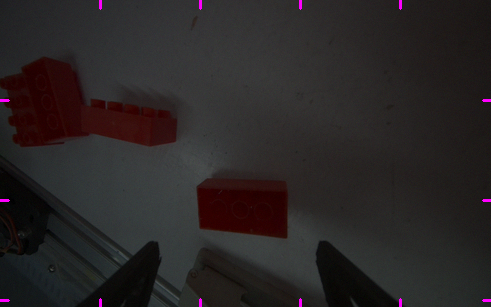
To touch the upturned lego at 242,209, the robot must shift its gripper 1 centimetre to the right, 0 centimetres up and 3 centimetres forward.
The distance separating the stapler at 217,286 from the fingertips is 7 centimetres.
